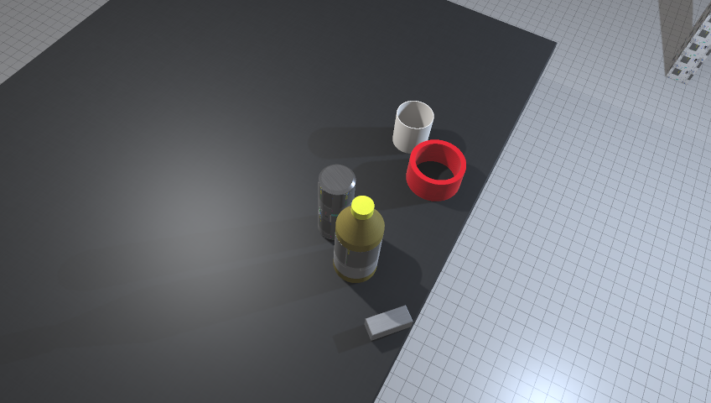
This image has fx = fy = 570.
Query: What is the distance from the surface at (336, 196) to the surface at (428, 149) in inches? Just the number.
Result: 9.6
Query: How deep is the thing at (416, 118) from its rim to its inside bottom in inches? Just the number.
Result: 2.6
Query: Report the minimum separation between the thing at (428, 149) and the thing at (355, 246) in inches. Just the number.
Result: 5.3
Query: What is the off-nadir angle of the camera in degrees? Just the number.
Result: 34
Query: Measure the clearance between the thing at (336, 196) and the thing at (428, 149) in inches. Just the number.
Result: 4.9
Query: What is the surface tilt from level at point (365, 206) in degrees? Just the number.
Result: 0
